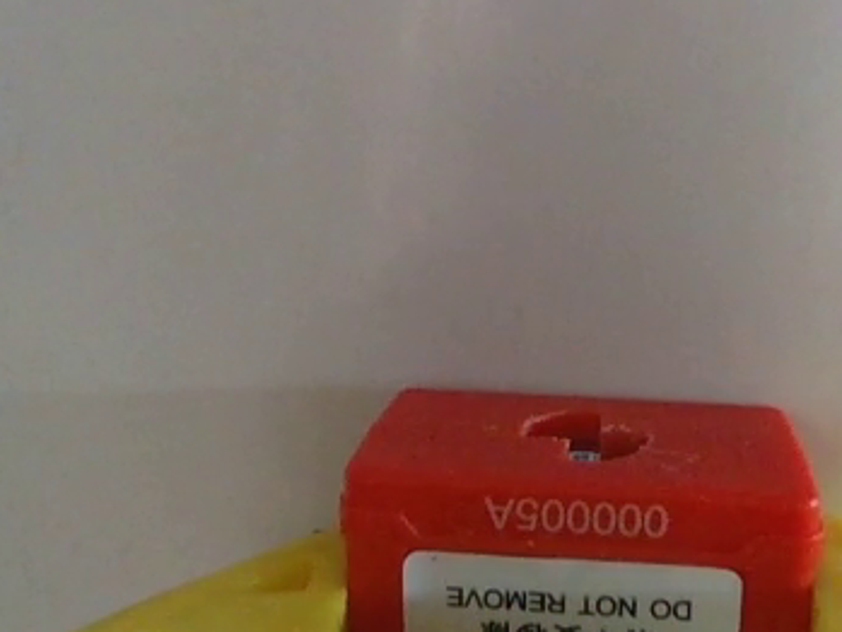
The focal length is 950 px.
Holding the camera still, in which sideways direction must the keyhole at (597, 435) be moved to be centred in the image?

left

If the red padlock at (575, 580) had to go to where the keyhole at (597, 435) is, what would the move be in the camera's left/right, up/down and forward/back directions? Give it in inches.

right by 0.1, then up by 0.3, then forward by 0.5

